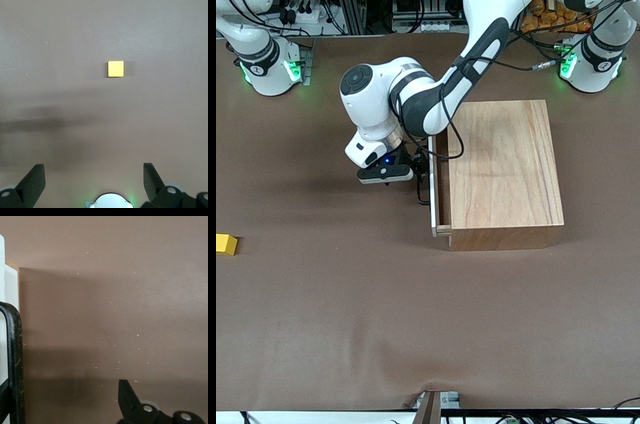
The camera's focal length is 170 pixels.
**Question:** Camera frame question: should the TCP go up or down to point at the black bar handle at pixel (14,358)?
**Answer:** up

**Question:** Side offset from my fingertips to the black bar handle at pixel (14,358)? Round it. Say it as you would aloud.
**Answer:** left: four centimetres

